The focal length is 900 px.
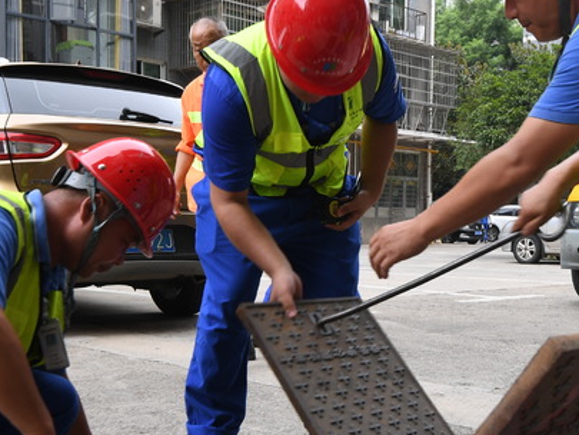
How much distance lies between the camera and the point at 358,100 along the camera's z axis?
2.81 meters

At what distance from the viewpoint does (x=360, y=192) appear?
10.0 ft

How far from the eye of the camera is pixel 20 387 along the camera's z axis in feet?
5.72

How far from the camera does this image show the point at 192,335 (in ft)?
19.9

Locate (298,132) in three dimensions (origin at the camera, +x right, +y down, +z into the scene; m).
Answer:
(0.03, -0.25, 2.73)

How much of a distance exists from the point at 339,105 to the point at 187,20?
68.3ft

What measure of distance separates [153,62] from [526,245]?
10889 mm

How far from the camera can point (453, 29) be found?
37.9m

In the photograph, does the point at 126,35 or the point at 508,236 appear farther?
the point at 126,35

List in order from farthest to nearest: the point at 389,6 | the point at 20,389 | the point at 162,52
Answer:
1. the point at 389,6
2. the point at 162,52
3. the point at 20,389

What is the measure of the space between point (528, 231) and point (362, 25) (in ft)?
2.47

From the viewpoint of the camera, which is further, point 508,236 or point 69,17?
point 69,17

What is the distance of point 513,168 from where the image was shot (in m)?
1.76

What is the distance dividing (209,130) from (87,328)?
416cm

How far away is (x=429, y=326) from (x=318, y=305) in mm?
4437

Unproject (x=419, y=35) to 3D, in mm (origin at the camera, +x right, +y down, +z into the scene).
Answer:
(4102, -5657, 28465)

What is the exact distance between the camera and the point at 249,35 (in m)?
2.78

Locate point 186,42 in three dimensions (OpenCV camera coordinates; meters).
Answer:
(-2.48, -4.25, 22.70)

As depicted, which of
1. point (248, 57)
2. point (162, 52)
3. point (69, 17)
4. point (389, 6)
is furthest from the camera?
point (389, 6)

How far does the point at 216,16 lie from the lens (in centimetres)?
2177

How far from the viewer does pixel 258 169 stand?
2844 millimetres

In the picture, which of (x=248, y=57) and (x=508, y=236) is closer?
(x=508, y=236)

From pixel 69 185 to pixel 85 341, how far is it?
3.96 meters
